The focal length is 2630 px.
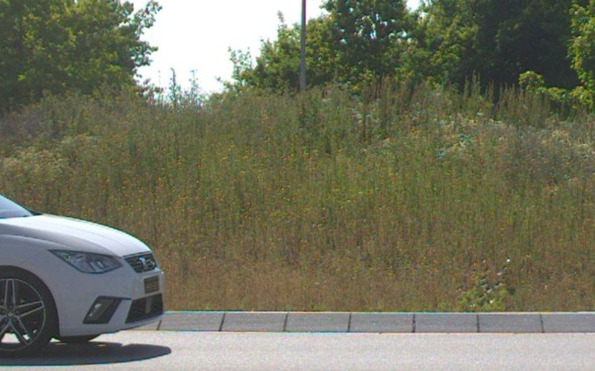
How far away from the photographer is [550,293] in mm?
25292

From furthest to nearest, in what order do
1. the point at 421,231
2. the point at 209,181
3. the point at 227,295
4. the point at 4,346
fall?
the point at 209,181 → the point at 421,231 → the point at 227,295 → the point at 4,346

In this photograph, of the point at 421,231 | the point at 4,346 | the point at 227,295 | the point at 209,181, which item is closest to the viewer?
the point at 4,346

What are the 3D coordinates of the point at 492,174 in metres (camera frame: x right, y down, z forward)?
(2.17, -0.12, 29.21)

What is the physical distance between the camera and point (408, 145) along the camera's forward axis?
32046mm

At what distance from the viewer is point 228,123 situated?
110 ft

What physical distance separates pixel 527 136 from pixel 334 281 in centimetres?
544

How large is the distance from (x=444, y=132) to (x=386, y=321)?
1082cm

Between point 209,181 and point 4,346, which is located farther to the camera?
point 209,181

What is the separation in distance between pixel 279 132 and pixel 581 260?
24.7 feet

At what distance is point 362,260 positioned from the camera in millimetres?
26233

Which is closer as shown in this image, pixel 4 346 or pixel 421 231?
pixel 4 346

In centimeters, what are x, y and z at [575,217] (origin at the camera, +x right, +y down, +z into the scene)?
(296, 34, 2790)

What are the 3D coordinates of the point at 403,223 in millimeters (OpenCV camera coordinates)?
(1121, 399, 27907)

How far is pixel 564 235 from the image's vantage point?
27495mm

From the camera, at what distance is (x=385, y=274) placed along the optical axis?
86.7ft

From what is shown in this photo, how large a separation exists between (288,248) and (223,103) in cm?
682

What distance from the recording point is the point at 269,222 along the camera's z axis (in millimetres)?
28867

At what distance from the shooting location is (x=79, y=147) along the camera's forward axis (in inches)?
1305

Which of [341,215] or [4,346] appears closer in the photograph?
[4,346]

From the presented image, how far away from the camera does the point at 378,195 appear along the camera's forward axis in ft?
95.7

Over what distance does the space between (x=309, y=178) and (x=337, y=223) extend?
4.90 feet

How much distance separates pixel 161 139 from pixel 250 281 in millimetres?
6100
